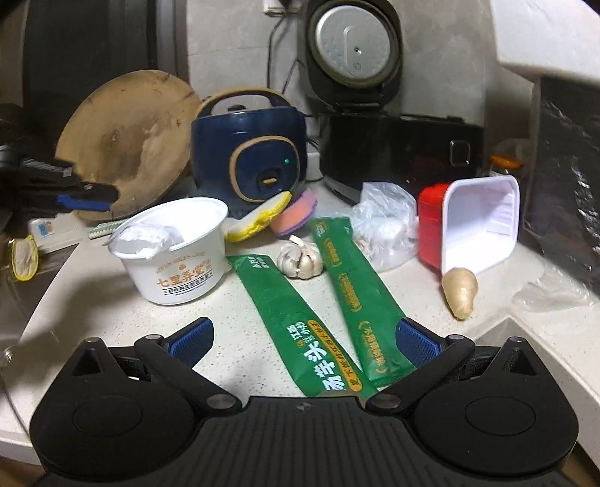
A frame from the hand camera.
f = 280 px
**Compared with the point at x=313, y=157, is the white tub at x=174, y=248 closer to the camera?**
yes

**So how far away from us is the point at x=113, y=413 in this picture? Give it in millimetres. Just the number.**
43

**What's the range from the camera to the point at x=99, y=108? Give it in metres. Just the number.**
0.443

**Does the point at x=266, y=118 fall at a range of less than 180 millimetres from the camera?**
no

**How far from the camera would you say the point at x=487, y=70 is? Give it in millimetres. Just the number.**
402

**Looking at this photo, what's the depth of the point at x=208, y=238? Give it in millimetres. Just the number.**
267

